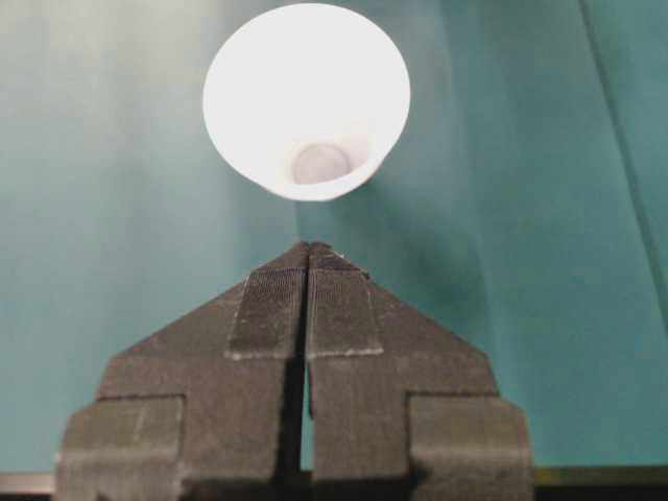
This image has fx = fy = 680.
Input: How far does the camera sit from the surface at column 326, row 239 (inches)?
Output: 12.5 in.
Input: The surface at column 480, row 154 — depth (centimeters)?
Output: 32.5 cm.
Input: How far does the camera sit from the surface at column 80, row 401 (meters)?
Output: 0.304 m.
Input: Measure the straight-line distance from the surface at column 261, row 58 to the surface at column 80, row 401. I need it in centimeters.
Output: 17.0 cm.
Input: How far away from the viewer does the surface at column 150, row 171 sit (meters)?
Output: 0.330 m.
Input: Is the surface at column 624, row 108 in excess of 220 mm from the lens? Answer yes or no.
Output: Yes.
